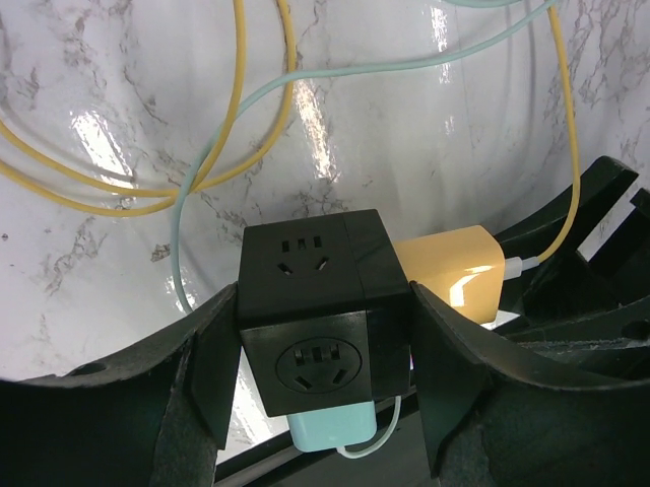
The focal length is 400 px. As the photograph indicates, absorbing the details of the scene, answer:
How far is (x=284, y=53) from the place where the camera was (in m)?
0.168

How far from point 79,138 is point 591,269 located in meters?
0.245

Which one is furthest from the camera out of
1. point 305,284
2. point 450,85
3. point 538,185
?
point 538,185

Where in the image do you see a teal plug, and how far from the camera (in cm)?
[325,426], 16.9 cm

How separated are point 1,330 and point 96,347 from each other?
38mm

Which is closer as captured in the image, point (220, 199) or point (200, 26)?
point (200, 26)

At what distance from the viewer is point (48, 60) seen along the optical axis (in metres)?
0.143

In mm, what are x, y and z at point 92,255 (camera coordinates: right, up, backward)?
(-104, -4, -172)

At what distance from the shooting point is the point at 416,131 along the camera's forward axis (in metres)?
0.201

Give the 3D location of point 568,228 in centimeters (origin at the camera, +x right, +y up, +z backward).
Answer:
(11.7, 0.8, -19.5)

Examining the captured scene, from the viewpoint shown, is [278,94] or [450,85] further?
[450,85]

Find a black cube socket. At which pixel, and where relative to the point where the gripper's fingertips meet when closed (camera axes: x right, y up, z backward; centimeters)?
(320, 304), offset (-0.2, -0.1, 2.1)

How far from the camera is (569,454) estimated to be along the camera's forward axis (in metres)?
0.054

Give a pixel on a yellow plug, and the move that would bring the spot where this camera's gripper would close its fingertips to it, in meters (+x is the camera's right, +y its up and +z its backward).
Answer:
(452, 269), offset (0.048, 0.009, -0.001)

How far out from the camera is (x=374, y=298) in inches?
5.06

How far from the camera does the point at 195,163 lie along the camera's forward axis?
17.2 cm

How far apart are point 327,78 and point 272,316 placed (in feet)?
0.363

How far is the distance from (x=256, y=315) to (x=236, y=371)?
22 mm

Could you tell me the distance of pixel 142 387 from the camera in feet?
0.222

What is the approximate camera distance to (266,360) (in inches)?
5.29
